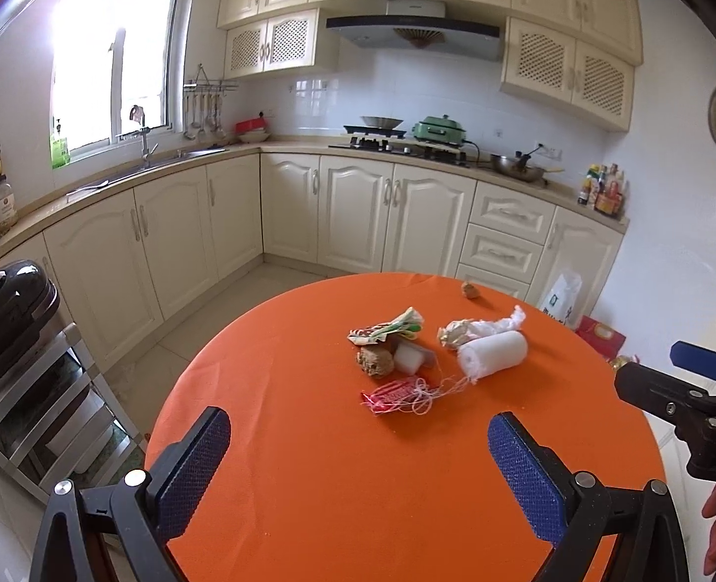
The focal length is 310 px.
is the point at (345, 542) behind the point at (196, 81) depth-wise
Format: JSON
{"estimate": false}

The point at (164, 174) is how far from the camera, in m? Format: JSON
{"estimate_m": 1.24}

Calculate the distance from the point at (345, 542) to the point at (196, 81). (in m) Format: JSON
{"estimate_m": 2.57}

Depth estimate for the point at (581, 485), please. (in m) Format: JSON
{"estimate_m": 0.06}

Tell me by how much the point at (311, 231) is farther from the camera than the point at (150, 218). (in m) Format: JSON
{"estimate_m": 0.74}

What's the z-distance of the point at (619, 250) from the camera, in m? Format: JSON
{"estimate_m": 1.15}

